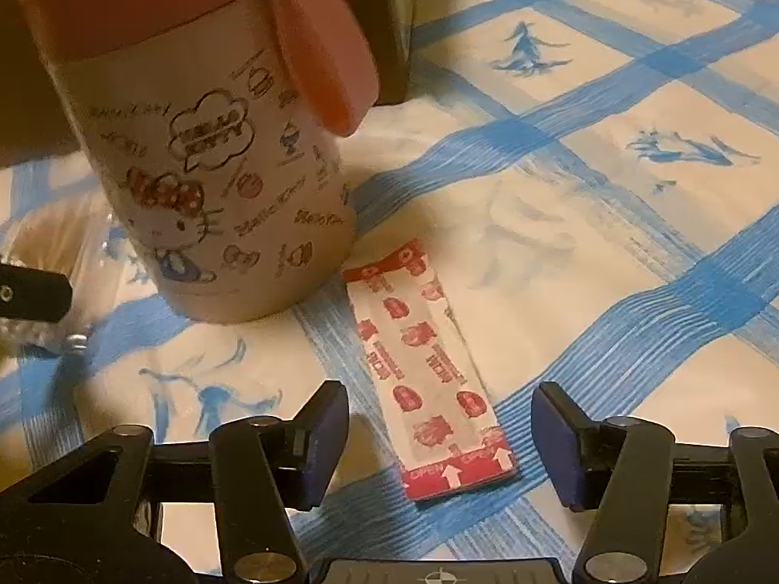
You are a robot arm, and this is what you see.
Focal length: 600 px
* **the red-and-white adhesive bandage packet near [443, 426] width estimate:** 3.0 centimetres
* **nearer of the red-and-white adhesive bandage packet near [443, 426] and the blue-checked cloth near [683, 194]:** The red-and-white adhesive bandage packet
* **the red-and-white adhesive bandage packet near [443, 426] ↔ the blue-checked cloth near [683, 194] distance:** 13.1 centimetres
